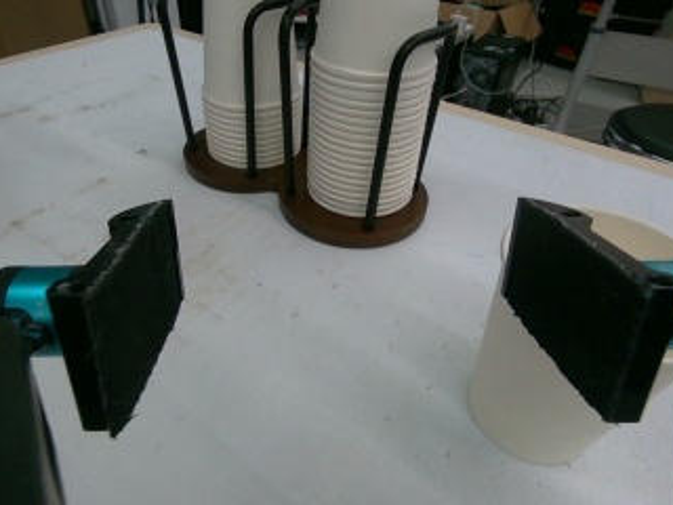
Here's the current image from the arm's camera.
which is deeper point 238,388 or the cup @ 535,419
point 238,388
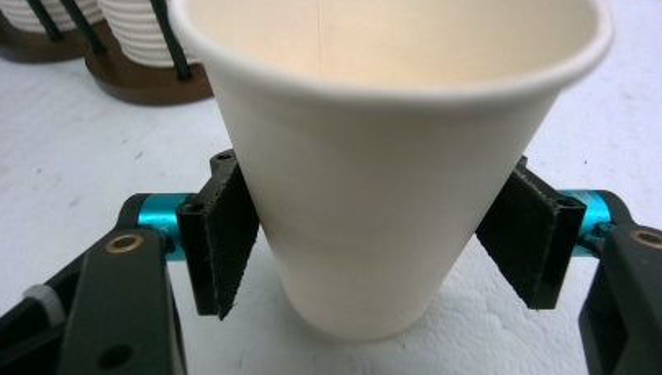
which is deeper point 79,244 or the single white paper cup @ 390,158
point 79,244
